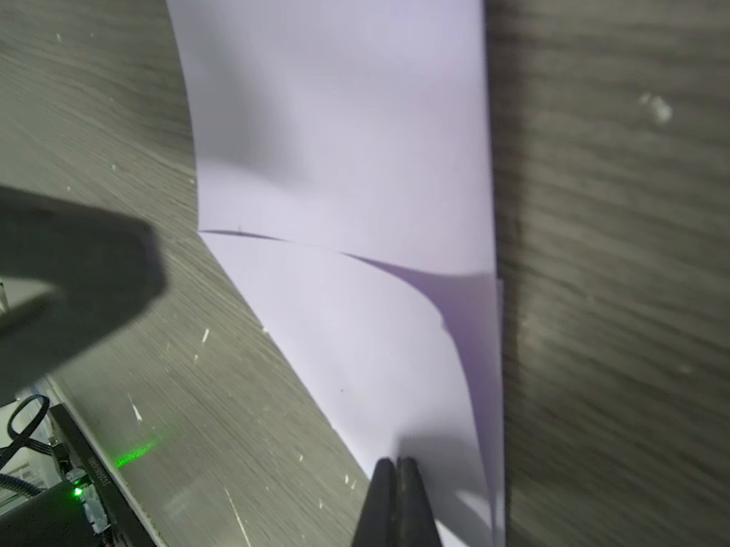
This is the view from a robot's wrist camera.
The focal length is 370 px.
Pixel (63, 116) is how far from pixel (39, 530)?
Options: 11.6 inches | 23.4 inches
11.6 inches

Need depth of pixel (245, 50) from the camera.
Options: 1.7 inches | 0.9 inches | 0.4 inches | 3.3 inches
3.3 inches

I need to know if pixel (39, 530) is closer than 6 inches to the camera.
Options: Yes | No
No

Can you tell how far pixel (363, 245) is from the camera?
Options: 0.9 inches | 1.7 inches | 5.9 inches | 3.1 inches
3.1 inches

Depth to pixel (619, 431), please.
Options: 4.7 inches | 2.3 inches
2.3 inches

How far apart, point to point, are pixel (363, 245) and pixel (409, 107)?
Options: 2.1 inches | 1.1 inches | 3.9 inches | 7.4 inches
1.1 inches

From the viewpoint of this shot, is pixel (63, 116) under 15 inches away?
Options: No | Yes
Yes

